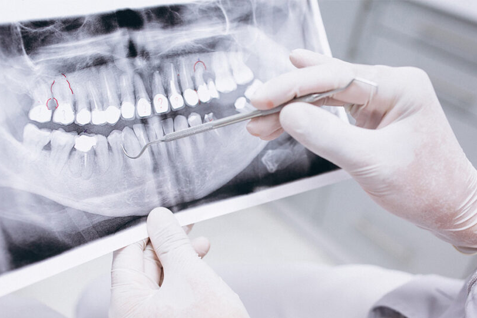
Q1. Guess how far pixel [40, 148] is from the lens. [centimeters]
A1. Approx. 32.6 centimeters

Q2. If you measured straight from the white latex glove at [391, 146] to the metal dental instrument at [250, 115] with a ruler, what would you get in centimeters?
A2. Approx. 9.3 centimeters

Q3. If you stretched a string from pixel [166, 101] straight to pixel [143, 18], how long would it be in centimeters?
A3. Approx. 5.9 centimeters

